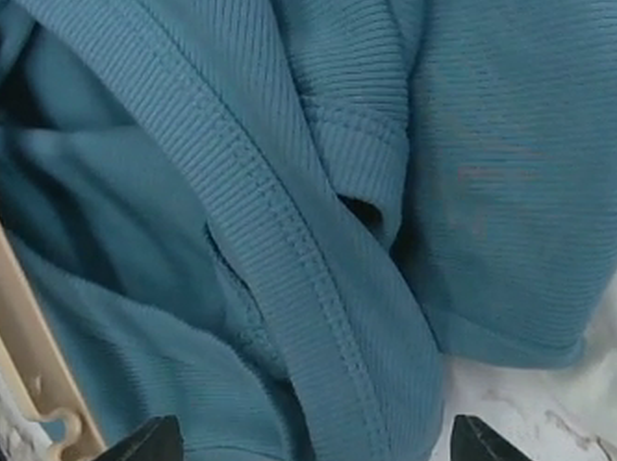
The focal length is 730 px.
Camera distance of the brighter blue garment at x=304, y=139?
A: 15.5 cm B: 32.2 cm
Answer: A
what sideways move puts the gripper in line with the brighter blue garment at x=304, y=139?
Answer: 0.2 cm to the left
